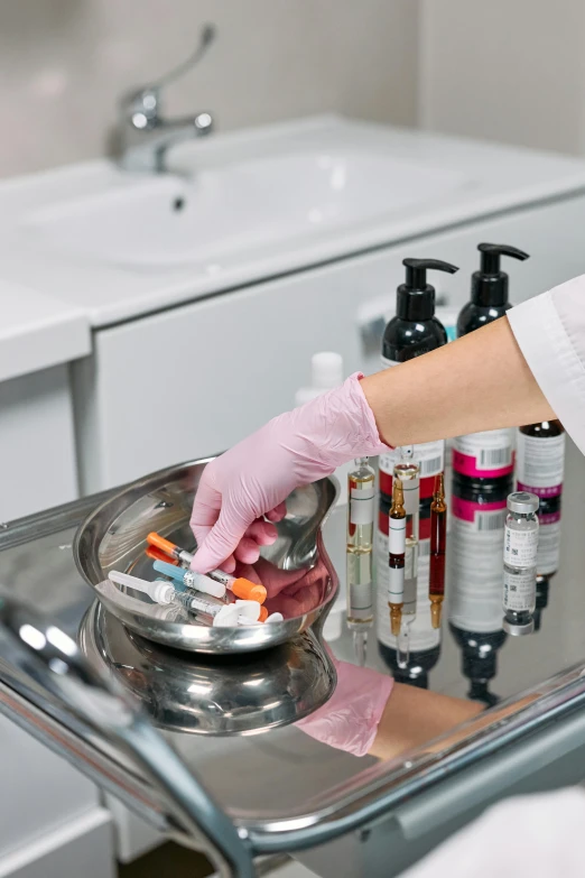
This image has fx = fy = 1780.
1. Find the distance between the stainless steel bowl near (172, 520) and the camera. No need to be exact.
About 4 ft
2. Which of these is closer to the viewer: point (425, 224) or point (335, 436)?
Point (335, 436)
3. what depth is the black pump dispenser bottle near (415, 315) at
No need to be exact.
About 5 ft
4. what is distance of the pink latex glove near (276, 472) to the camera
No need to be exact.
About 4 ft
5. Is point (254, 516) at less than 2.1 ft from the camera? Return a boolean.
False
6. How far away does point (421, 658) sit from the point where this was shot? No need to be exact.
About 4 ft
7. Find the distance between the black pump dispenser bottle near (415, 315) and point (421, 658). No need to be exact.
About 1 ft
